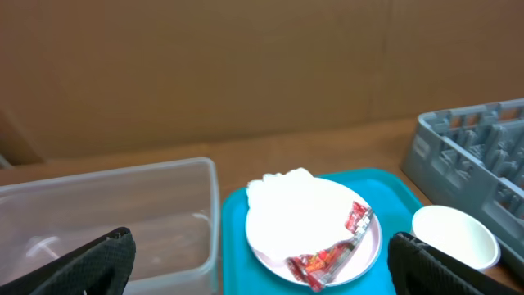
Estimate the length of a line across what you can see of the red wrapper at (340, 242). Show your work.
Actual size ≈ 13.1 cm
Edge pixels: (297, 280), (371, 216)
Apparent size = √((371 - 297)² + (280 - 216)²) = 98 px
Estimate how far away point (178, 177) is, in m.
0.40
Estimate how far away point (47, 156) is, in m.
0.61
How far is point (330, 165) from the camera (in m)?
0.52
